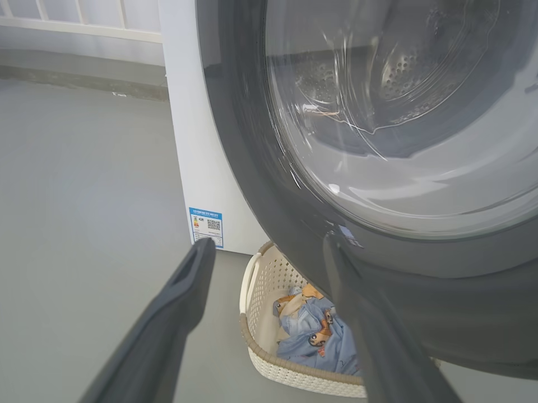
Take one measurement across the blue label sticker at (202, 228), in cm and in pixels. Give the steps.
True size ≈ 6.7 cm
Endpoints: (190, 229), (222, 227)
Size in pixels = √((222 - 190)² + (229 - 227)²) = 32 px
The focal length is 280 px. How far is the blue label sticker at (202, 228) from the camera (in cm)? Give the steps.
Depth = focal length × true size / size in pixels = 280 × 6.7 / 32 = 58.6 cm
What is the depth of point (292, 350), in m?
0.409
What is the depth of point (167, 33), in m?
0.340
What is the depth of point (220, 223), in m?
0.539
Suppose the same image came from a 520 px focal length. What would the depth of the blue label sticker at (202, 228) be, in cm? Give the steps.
Depth = focal length × true size / size in pixels = 520 × 6.7 / 32 = 108.9 cm
